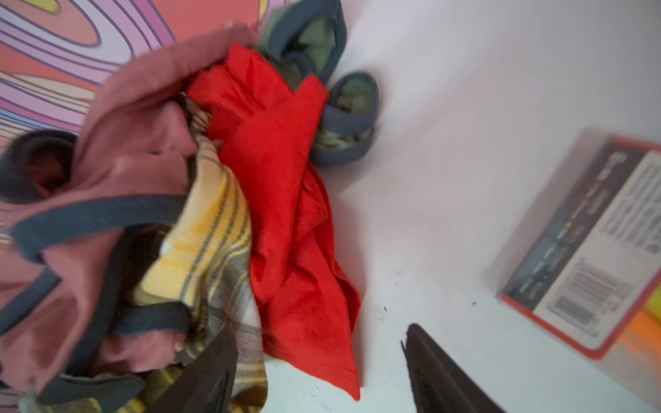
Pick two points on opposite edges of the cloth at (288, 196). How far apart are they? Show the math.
Real span ~ 28.4 cm
Endpoints: (244, 49), (347, 391)
Span in pixels = sqrt((347 - 244)**2 + (391 - 49)**2) = 357 px
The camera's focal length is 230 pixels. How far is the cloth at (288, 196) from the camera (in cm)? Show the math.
Depth = focal length * real span / span in pixels = 230 * 28.4 / 357 = 18.3 cm
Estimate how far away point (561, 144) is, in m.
0.14
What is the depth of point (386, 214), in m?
0.18
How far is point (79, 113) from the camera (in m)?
0.39
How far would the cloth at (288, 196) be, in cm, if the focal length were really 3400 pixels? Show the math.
Depth = focal length * real span / span in pixels = 3400 * 28.4 / 357 = 270.5 cm
